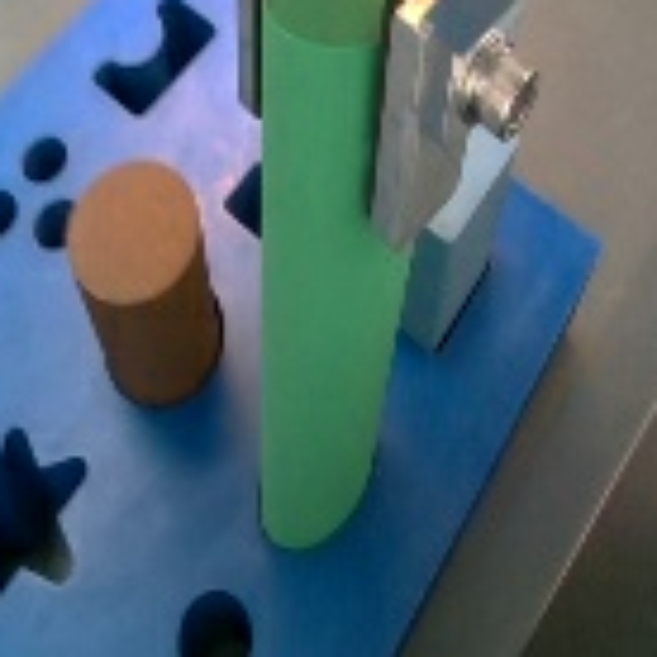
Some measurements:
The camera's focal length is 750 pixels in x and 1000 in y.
Let me know the depth of point column 654, row 307.
(A) 68.5 cm
(B) 33.1 cm
B
So how far is point column 483, row 292 from point column 578, row 497?
(A) 11.9 cm
(B) 7.6 cm
(C) 4.9 cm
B
From the camera's point of view, is point column 578, row 497 or point column 359, row 649 farther away?
(A) point column 359, row 649
(B) point column 578, row 497
B
Point column 283, row 264 vs point column 568, row 183: is the first one farther from the camera?
(A) Yes
(B) No
B
